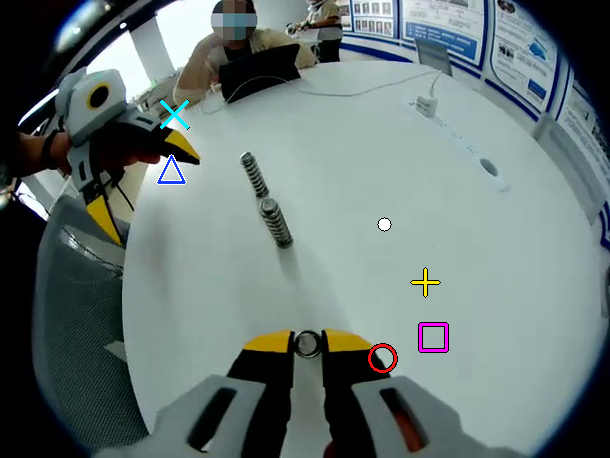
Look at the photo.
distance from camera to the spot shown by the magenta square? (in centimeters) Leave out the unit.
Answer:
13.0
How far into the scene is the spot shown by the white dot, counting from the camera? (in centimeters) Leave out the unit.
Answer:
18.8
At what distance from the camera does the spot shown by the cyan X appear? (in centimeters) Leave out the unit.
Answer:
49.5
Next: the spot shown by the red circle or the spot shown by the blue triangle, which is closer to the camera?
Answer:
spot shown by the red circle
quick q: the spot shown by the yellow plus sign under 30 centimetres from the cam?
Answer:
yes
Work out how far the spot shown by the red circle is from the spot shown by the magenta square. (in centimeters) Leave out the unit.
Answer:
4.8
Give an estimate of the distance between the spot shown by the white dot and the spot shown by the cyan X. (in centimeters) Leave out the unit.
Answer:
75.9
